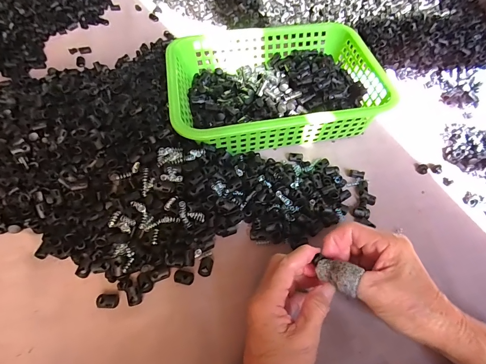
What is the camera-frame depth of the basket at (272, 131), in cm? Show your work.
Opposite edges: (169, 115), (399, 94)
Real span across the line of sight ≈ 34.3 cm
Apparent span = sqrt((399 - 169)^2 + (115 - 94)^2) = 231 px
Focal length ≈ 300 px
Distance from the camera = focal length * real span / apparent span = 300 * 34.3 / 231 = 44.5 cm
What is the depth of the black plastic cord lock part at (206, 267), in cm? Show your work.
Opposite edges: (209, 255), (204, 277)
Real span across the line of sight ≈ 2.4 cm
Apparent span = sqrt((209 - 204)^2 + (277 - 255)^2) = 23 px
Distance from the camera = focal length * real span / apparent span = 300 * 2.4 / 23 = 31.3 cm
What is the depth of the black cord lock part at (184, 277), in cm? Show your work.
Opposite edges: (173, 277), (194, 277)
Real span across the line of sight ≈ 2.2 cm
Apparent span = 194 - 173 = 21 px
Distance from the camera = focal length * real span / apparent span = 300 * 2.2 / 21 = 31.4 cm
